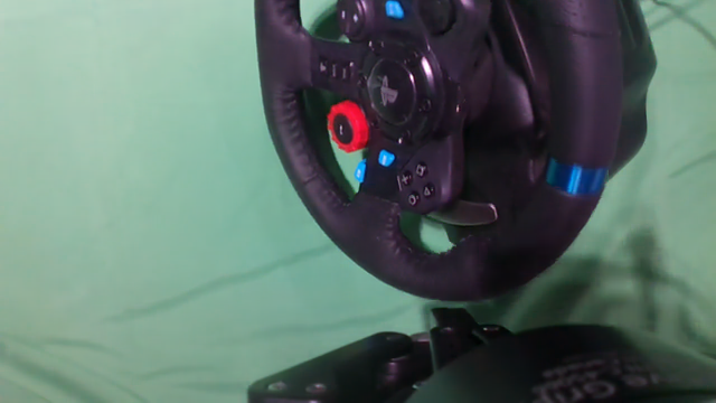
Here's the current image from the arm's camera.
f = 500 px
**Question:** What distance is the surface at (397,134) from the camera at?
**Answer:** 32.6 cm

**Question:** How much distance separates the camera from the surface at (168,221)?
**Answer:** 49.8 cm

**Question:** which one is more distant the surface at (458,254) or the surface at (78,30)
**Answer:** the surface at (78,30)

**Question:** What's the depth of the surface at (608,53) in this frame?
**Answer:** 20.5 cm

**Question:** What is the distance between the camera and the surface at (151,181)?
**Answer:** 49.4 cm

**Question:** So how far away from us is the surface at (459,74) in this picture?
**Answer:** 28.2 cm

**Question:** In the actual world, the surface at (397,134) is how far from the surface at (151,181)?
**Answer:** 28.5 cm

